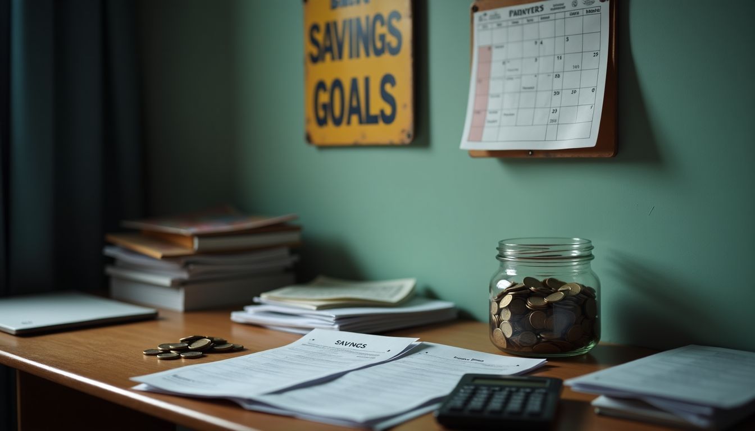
depth of the glass jar at pixel (545, 298)
In centimetres, please.

Approx. 120 centimetres

What's the 3D distance the stack of papers at pixel (347, 316) to the surface at (610, 76), in centimetres?

Approx. 40 centimetres

distance camera the stack of papers at pixel (347, 316)
In centimetres, please.

Approx. 132 centimetres

